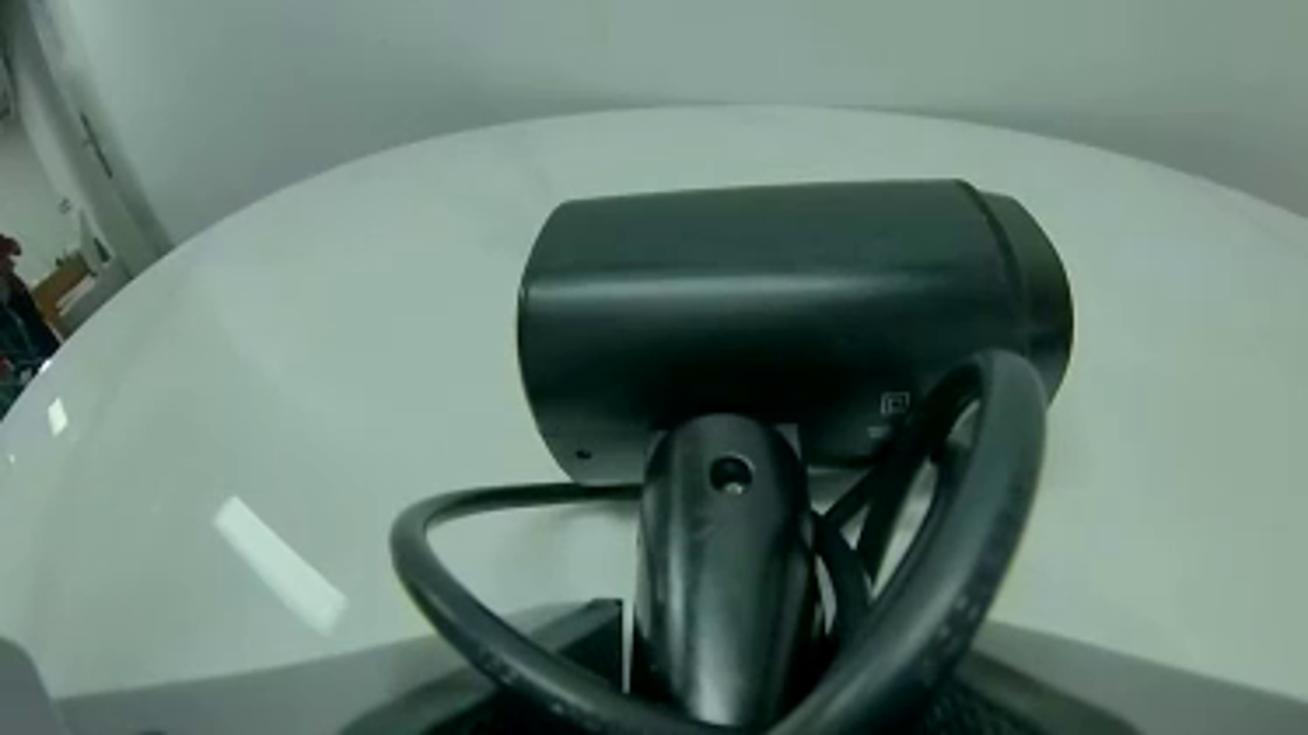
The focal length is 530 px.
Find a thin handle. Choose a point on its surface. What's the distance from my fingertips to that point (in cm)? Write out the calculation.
Where the fingertips would meet: at (698, 580), depth: about 10.7 cm
Thin handle: at (722, 572), depth: about 8.9 cm
Ahead = object depth - fingertip depth = 8.9 - 10.7 = -1.8 cm
Right of the fingertips: about 0.5 cm
Down from the fingertips: about -1.0 cm
Distance = sqrt(ahead^2 + right^2 + down^2) = sqrt((-1.8)^2 + 0.5^2 + (-1.0)^2) = 2.1 cm
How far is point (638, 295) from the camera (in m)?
0.108
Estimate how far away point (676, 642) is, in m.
0.084
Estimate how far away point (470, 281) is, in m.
0.293
